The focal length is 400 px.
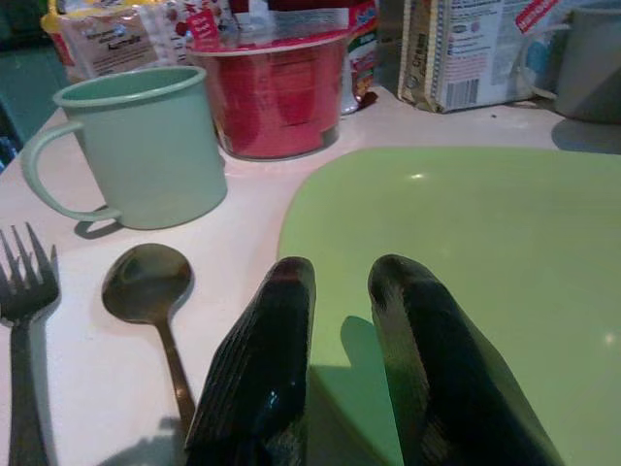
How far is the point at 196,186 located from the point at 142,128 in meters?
0.049

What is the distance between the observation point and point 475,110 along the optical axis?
380 millimetres

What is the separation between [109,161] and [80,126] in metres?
0.023

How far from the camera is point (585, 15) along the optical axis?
307mm

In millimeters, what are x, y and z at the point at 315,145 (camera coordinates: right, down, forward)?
(2, -73, 327)

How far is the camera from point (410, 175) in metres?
0.252

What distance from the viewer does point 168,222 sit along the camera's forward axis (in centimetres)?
24.8

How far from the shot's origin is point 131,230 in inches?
9.87

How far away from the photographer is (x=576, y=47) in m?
0.316

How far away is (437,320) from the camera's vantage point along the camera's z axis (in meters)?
0.070

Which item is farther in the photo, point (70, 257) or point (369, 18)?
point (369, 18)

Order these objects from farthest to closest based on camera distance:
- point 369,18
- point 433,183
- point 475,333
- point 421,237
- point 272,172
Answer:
point 369,18
point 272,172
point 433,183
point 421,237
point 475,333

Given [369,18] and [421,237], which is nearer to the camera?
[421,237]

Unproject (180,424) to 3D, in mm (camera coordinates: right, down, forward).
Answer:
(-46, 67, 135)

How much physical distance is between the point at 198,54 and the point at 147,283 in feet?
0.588

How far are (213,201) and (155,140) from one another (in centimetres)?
5.8

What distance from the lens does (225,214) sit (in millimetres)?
257

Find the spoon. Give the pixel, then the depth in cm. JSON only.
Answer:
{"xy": [150, 292], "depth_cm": 18.8}
